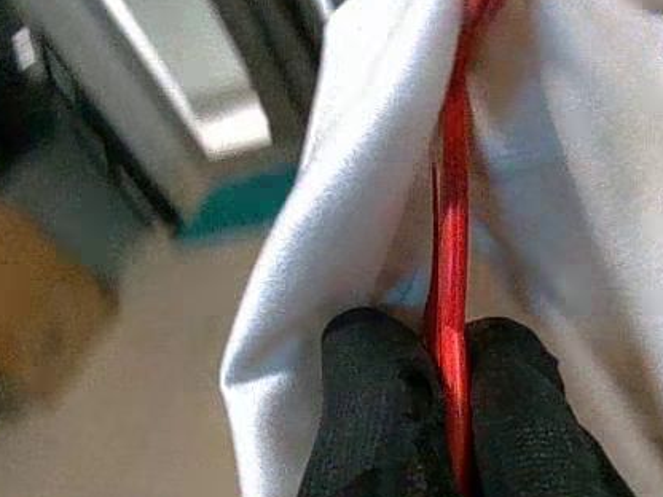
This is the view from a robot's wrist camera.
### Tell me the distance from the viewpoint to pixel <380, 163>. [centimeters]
8.6 centimetres

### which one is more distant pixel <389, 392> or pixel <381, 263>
Pixel <381, 263>

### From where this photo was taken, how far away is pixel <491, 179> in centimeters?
9.4 centimetres

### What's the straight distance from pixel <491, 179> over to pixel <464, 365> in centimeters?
3.2 centimetres

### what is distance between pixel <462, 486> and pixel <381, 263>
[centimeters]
3.9 centimetres

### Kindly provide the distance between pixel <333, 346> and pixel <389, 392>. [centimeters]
1.5 centimetres

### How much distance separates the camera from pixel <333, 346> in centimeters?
8.2 centimetres

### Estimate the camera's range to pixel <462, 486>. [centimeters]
6.2 centimetres

